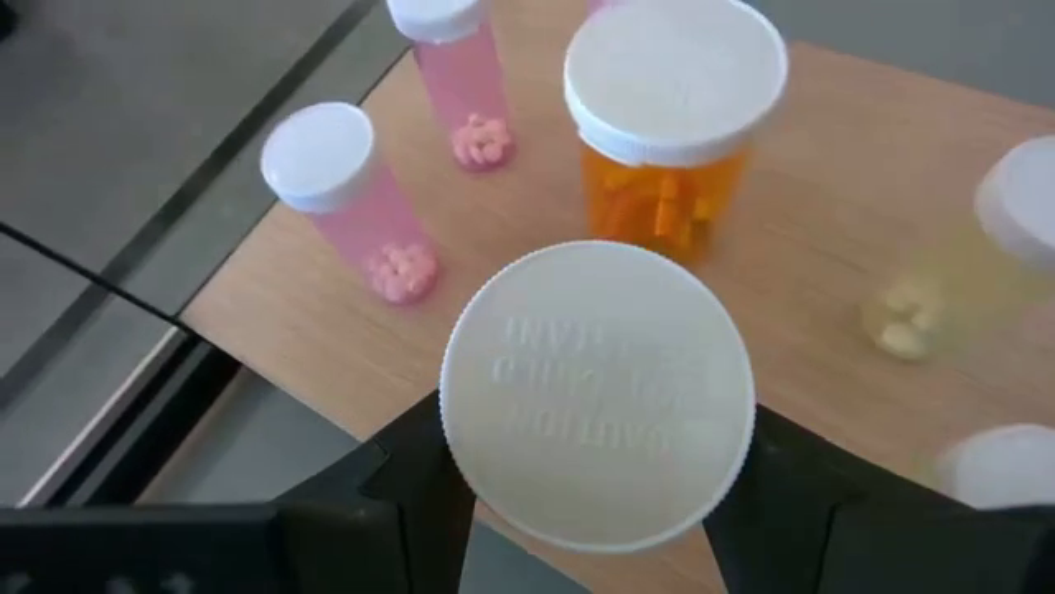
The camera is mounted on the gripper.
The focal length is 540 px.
1. If the box drawn around the small pink bottle located at [323, 167] is expanded until it covers the white cap located at [599, 385] too, which vertical edge of the box stays where it was, the right or left one?
Left
2. Would a robot that believes the small pink bottle located at [323, 167] is further left than the white cap located at [599, 385] in this view be mistaken?
No
